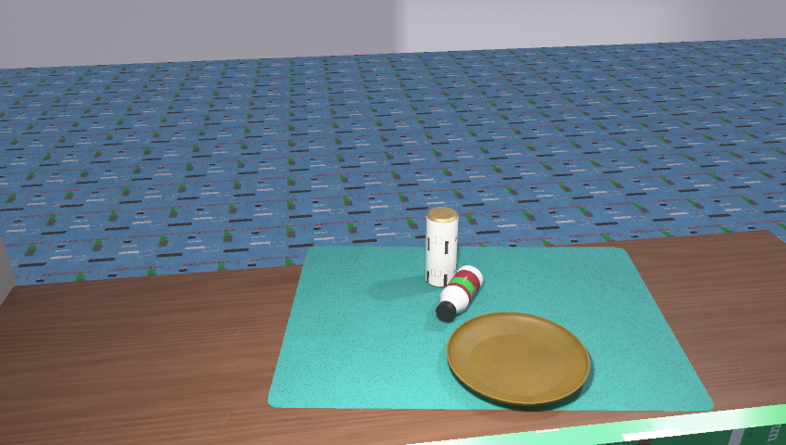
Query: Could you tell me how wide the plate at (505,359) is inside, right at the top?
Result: 7.8 inches
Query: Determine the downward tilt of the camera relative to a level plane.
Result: 28°
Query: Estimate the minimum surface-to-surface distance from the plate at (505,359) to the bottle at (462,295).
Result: 0.8 inches
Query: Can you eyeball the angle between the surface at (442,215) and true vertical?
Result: 88°
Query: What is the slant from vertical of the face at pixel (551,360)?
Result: 90°
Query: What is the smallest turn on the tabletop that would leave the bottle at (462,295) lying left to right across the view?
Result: 63°
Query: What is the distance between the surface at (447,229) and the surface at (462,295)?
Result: 4.4 inches
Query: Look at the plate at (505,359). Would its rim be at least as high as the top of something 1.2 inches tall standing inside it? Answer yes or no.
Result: no
